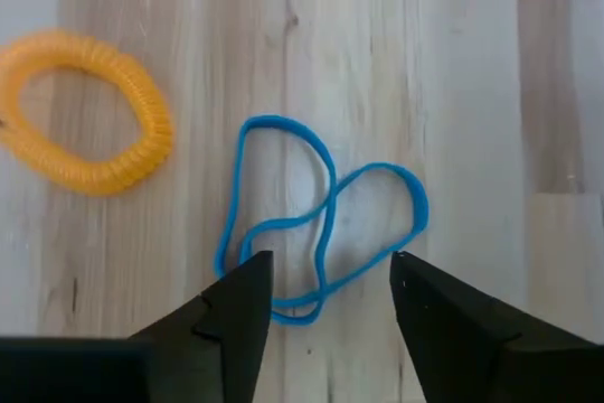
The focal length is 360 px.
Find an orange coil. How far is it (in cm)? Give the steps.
Location: (45, 50)
Edge pixels: (11, 44), (143, 177)
Apparent size = √((143 − 11)² + (177 − 44)²) = 187 px
Physical size ≈ 5.9 cm
Distance from the camera = focal length × physical size / apparent size = 360 × 5.9 / 187 = 11.4 cm
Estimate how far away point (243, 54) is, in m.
0.131
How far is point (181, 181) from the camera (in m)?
0.124
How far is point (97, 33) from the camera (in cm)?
12.2
